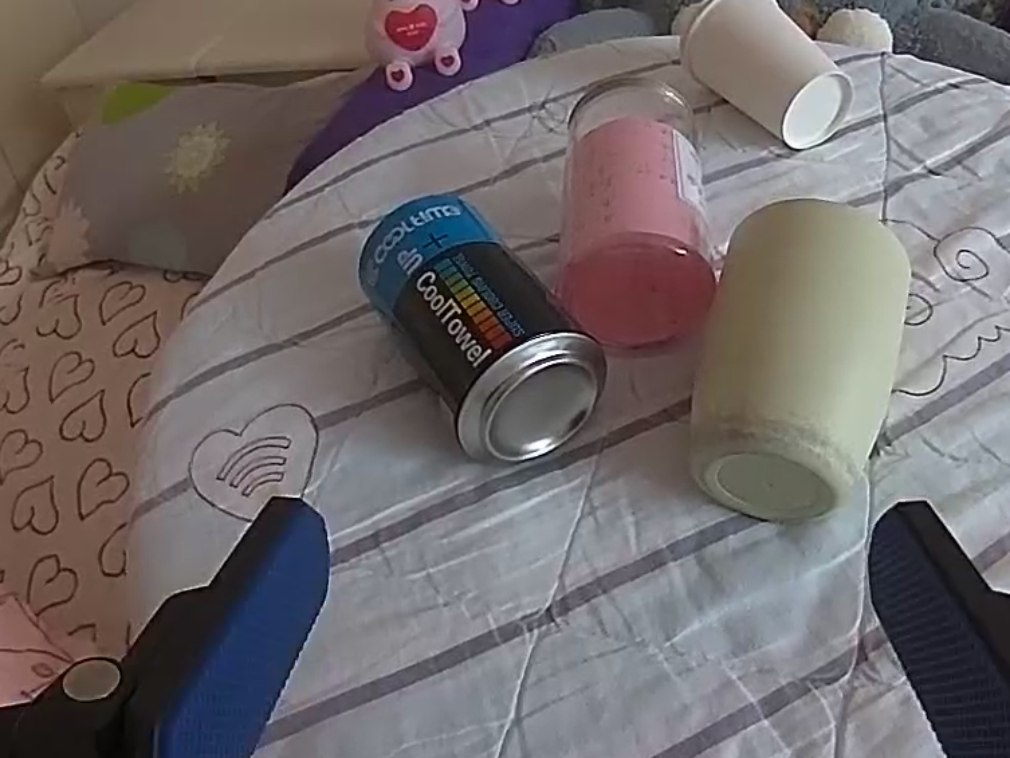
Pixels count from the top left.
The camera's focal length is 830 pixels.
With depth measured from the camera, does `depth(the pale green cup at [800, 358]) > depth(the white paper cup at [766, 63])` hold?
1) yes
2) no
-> 2
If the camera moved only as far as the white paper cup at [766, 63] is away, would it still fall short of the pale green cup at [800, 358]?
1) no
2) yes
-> 1
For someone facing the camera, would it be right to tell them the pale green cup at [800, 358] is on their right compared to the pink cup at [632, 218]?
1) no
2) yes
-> 1
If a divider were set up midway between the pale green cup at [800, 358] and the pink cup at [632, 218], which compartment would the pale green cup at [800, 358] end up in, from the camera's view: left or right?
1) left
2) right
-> 2
